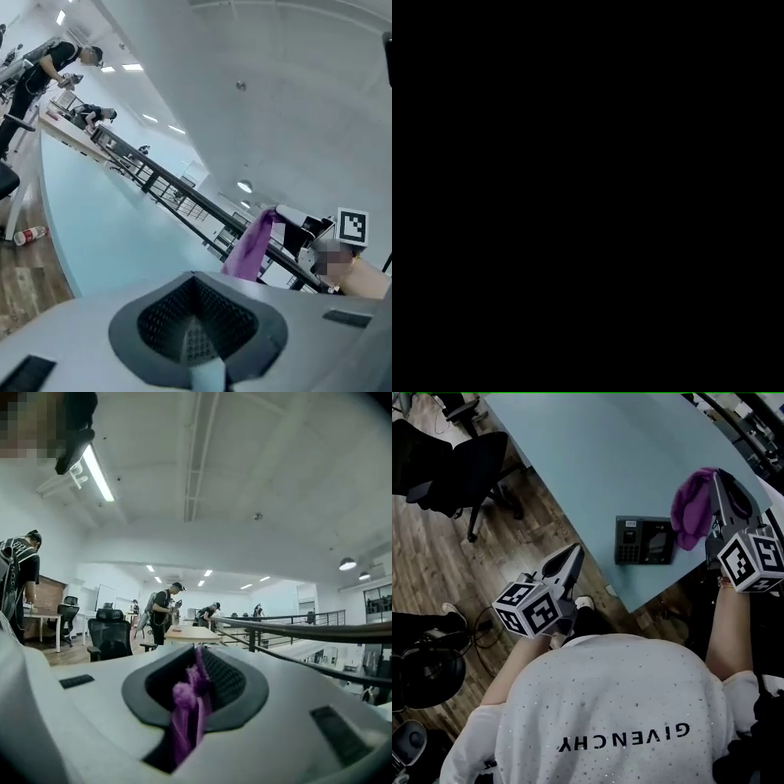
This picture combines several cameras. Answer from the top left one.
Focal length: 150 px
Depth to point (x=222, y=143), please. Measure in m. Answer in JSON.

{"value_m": 4.643}

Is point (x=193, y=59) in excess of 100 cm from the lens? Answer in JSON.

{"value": true}

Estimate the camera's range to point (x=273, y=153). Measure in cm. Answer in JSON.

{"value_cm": 374.7}

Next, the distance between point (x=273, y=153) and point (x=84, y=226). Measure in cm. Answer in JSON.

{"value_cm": 439.7}

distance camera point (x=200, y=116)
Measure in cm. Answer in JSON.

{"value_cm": 355.8}

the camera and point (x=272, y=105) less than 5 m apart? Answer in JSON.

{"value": true}

